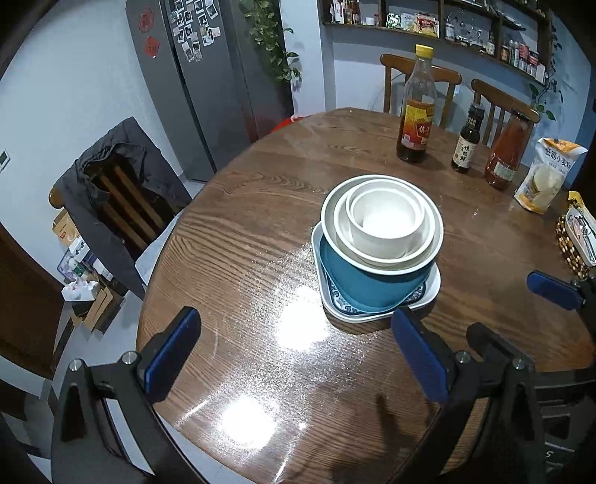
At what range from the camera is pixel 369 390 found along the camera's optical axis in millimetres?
195

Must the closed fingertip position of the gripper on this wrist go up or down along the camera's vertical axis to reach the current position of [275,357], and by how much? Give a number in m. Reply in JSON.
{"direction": "down", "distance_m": 0.091}

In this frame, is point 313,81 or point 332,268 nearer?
point 332,268

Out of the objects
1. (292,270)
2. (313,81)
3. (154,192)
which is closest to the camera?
(292,270)

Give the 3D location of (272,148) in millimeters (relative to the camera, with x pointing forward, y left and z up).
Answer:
(486, 62, 216)

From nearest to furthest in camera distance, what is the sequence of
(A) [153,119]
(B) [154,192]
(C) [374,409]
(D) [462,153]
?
(C) [374,409] < (D) [462,153] < (B) [154,192] < (A) [153,119]

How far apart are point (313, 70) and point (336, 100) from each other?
31.6cm

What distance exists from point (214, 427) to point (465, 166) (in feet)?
1.993

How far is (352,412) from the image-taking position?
0.182 meters

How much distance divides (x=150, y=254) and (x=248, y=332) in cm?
74.4

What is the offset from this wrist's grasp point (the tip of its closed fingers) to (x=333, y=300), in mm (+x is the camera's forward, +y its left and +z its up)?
(109, -37, -27)

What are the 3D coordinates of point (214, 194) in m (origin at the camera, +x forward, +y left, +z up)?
(0.407, 0.161, 0.092)

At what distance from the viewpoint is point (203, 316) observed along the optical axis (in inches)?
10.38

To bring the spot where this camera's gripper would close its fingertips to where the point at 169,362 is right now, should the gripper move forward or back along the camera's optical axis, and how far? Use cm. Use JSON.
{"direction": "back", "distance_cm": 6.0}

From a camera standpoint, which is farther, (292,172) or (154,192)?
(154,192)

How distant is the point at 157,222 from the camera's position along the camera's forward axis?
83.7 cm

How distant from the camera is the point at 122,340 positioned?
979mm

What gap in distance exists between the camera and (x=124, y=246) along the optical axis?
673 mm

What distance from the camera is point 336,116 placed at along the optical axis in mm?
572

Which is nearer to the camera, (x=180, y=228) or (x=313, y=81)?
(x=180, y=228)

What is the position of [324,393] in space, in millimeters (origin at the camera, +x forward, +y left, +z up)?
(199, -26, -156)

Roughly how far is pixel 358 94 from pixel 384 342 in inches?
59.28

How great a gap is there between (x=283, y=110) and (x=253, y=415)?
61.29 inches

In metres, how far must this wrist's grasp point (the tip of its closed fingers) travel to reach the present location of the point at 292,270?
0.162

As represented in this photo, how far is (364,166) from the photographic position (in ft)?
1.353

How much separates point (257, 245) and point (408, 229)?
8.01 inches

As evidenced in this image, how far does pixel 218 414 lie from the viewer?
7.41 inches
